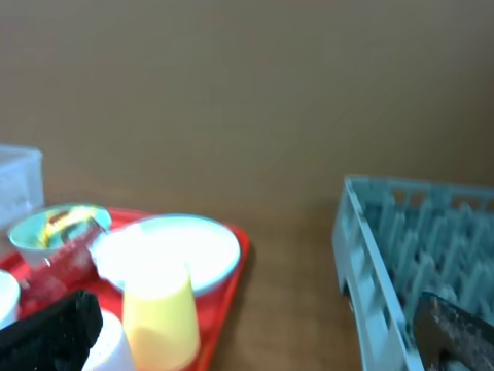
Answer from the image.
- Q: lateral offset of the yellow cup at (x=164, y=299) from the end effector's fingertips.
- Left 7.7 centimeters
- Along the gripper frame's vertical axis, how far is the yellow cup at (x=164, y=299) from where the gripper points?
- Down 13.4 centimeters
